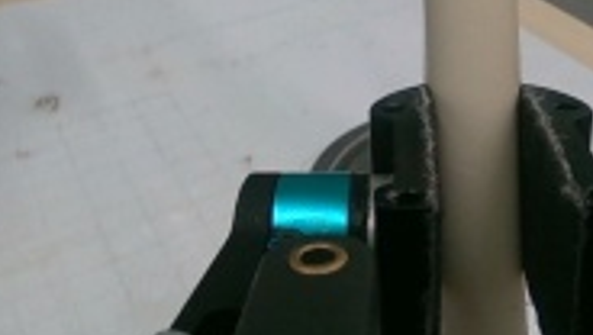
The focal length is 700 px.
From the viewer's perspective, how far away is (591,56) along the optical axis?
49.0 cm

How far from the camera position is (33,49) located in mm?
555

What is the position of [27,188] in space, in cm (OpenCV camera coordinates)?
(-14.9, 1.1, 42.3)

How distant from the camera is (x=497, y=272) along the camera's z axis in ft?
0.315

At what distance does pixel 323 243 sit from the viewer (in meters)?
0.071

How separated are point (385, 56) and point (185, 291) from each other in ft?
0.792

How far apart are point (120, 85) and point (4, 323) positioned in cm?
20.3

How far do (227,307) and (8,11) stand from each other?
0.603 metres

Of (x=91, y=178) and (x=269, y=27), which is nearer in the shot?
(x=91, y=178)

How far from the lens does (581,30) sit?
1.723 ft

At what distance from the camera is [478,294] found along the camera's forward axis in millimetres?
96

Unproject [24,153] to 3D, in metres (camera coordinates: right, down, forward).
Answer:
(-0.161, -0.010, 0.450)

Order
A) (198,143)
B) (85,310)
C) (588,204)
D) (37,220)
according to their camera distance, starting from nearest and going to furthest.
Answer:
(588,204), (85,310), (37,220), (198,143)

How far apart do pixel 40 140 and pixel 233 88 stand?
0.123m

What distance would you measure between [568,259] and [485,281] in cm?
2.3

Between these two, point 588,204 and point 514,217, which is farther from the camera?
point 514,217

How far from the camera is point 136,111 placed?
47.7 centimetres

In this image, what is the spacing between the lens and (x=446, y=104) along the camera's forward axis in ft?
0.305

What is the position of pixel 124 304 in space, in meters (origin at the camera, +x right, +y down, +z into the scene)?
(-0.079, 0.063, 0.348)

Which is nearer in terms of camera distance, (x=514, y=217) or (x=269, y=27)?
(x=514, y=217)

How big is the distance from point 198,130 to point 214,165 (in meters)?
0.041

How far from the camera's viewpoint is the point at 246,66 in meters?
0.511

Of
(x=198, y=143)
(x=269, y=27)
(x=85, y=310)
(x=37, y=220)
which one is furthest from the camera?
(x=269, y=27)
